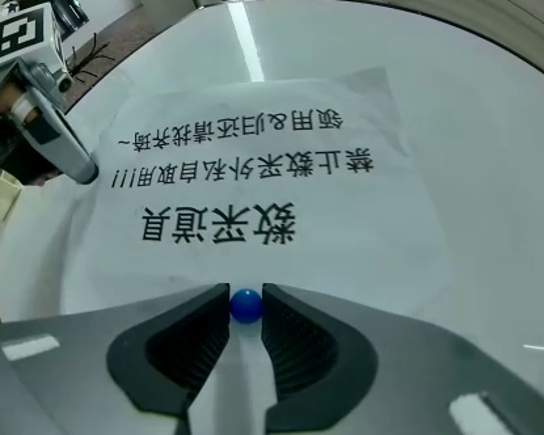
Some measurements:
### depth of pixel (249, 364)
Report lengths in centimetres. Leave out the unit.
10.6

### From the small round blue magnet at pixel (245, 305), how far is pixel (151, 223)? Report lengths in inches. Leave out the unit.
3.8

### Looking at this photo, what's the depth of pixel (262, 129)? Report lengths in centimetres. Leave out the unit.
15.7

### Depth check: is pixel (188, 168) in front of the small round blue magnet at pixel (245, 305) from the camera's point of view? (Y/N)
N

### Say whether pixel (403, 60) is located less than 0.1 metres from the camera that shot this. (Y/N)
N

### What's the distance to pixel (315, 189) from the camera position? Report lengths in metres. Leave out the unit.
0.135

